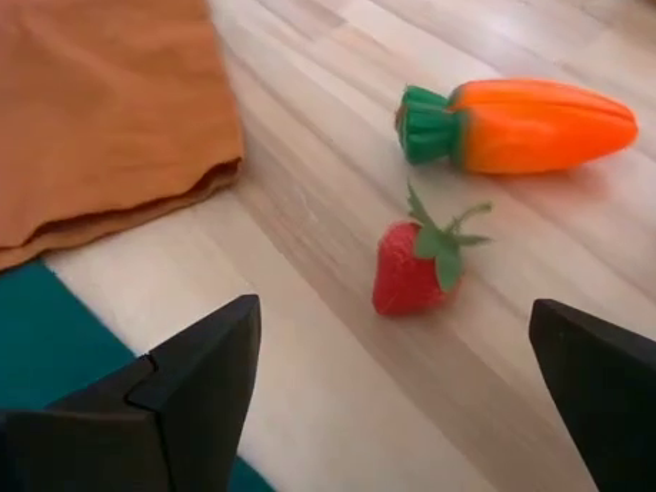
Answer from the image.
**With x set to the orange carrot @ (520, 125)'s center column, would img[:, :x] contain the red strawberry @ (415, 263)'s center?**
Yes

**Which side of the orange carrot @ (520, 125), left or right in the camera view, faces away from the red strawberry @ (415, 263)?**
Right

